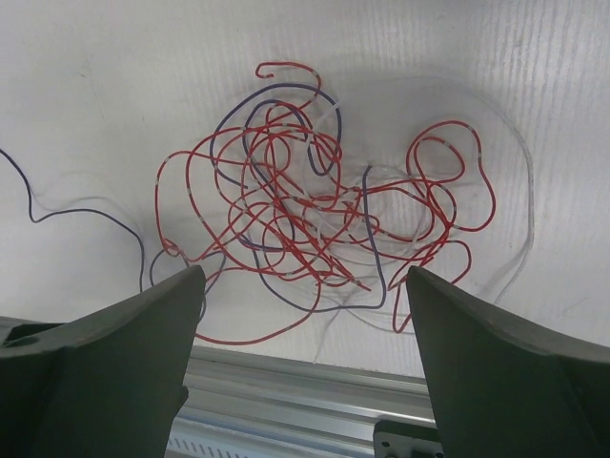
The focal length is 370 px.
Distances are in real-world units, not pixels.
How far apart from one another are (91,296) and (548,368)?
1.217ft

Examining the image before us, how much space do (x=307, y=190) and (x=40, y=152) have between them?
0.22m

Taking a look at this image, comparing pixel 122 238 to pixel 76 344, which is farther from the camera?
pixel 122 238

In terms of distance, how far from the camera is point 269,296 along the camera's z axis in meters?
0.28

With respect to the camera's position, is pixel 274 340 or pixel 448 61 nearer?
pixel 448 61

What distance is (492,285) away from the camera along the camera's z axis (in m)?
0.21

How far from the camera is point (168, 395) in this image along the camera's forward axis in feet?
0.36

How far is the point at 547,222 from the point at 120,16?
0.872ft

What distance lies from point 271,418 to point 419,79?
0.981 feet

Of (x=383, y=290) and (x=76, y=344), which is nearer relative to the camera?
(x=76, y=344)

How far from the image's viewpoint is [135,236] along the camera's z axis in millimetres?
289

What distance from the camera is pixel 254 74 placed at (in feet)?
0.68

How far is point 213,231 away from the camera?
0.865 feet

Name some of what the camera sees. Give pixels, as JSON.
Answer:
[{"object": "cables", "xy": [315, 215]}]

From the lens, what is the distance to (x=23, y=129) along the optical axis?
280mm

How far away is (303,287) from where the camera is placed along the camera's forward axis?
0.858ft

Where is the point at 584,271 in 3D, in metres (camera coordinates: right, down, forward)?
(0.146, 0.023, 0.195)

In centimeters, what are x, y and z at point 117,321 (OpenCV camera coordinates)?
(-4.5, 2.2, 8.6)
